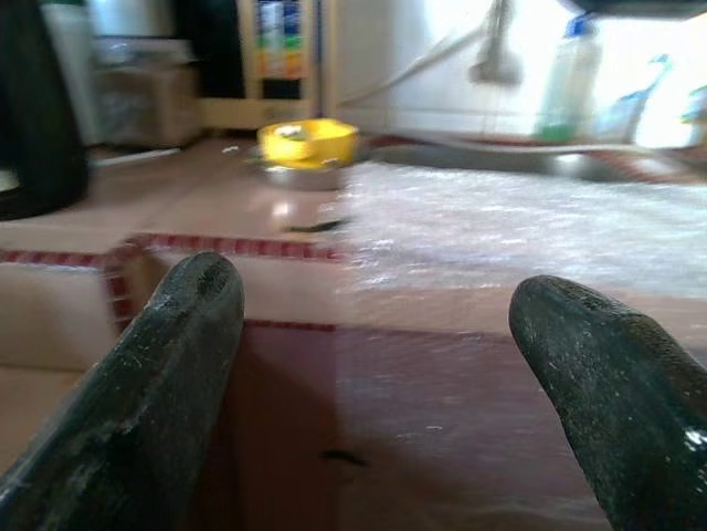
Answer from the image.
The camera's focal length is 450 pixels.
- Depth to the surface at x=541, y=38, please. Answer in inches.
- The depth is 31.6 inches.
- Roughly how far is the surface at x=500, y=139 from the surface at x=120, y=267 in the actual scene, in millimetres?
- Roughly 701 millimetres in a straight line.
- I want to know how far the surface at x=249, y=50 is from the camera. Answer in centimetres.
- Around 67.2 centimetres.
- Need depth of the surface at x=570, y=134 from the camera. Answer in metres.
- Its depth is about 0.820 metres.
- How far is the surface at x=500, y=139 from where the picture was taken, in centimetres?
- The camera is 83.0 centimetres from the surface at x=500, y=139.
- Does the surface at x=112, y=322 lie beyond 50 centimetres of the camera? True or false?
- false
